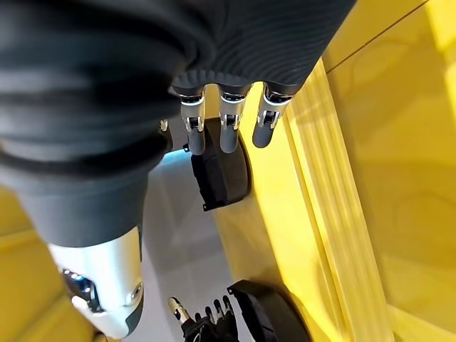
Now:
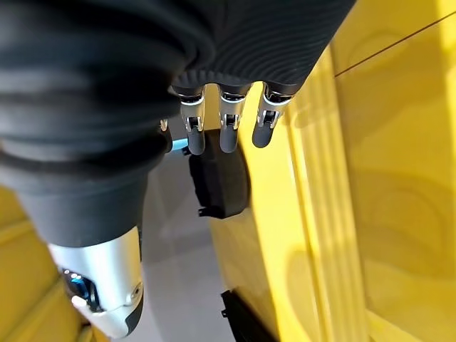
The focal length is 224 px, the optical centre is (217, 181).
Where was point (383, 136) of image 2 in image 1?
[386, 131]
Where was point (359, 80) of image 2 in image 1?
[358, 77]
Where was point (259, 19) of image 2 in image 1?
on the gripper
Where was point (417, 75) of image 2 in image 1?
[415, 67]
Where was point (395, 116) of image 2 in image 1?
[396, 110]
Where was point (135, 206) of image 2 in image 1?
on the gripper
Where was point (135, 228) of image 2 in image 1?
on the gripper
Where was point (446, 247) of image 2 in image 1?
out of view
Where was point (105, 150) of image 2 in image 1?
on the gripper
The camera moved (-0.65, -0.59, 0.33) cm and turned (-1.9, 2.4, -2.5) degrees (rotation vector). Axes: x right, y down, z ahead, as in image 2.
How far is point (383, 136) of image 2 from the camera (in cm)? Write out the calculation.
In image 1: (386, 131)
Lens distortion: small
Without the rotation = (386, 131) rotated by (1.9, -2.4, 2.5) degrees = (375, 132)
Shift in x = 375 − 383 = -8 px, too small to triangulate
Depth by eye ≈ 25.0 cm
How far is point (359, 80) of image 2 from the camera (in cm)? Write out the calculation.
In image 1: (358, 77)
Lens distortion: small
Without the rotation = (358, 77) rotated by (1.9, -2.4, 2.5) degrees = (352, 77)
Shift in x = 352 − 359 = -7 px, too small to triangulate
Depth by eye ≈ 25.8 cm
